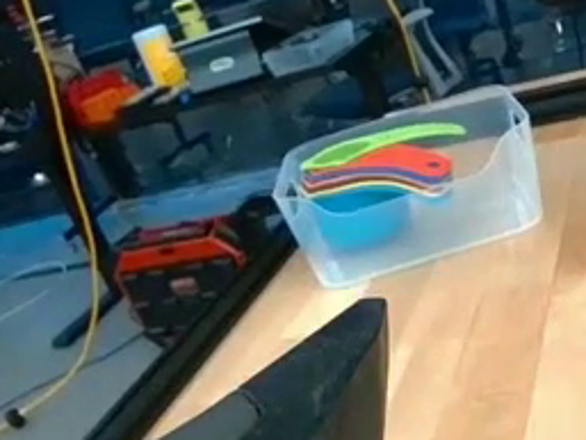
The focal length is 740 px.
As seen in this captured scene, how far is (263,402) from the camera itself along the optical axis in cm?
7.4

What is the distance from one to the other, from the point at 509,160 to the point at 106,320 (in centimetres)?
265.6

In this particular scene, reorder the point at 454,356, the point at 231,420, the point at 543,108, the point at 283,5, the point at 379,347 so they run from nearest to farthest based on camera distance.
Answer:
the point at 231,420
the point at 379,347
the point at 454,356
the point at 543,108
the point at 283,5

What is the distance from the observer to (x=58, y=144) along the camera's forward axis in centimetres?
241.9

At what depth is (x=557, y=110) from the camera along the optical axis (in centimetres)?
71.4

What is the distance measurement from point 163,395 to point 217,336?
0.07 meters

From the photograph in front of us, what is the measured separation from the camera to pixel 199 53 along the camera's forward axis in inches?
85.49

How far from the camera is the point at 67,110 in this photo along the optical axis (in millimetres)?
2414

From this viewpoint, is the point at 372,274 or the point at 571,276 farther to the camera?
the point at 372,274

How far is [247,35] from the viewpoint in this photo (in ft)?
6.83

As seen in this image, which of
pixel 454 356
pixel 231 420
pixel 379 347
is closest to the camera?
pixel 231 420

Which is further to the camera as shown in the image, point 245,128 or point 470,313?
point 245,128

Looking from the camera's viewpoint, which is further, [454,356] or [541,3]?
[541,3]

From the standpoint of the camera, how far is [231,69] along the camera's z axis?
214.1 cm

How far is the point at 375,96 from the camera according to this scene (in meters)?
2.43

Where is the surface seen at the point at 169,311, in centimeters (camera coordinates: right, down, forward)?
(-37.7, 28.9, 248.4)

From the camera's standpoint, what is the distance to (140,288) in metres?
2.50

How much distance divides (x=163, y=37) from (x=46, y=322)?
1.45 metres

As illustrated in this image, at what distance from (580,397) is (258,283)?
0.31 metres

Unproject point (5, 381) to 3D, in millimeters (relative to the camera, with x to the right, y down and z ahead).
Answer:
(-987, 568, 2852)

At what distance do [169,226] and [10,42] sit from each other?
709 mm

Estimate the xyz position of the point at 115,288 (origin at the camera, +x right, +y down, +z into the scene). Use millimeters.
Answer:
(-670, 263, 3066)

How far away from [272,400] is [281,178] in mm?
549
